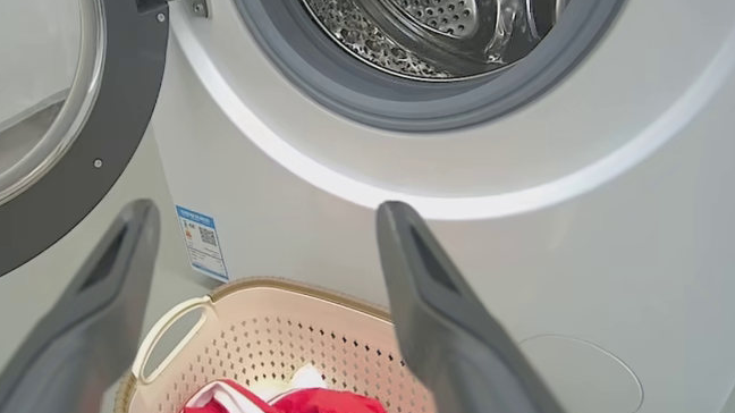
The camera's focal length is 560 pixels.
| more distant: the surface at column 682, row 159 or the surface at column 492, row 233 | the surface at column 492, row 233 |
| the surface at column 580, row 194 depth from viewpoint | 0.428 meters |
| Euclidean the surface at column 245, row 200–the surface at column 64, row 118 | 0.227 meters |
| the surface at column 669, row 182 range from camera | 0.399 meters |
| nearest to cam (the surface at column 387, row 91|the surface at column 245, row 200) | the surface at column 387, row 91 |
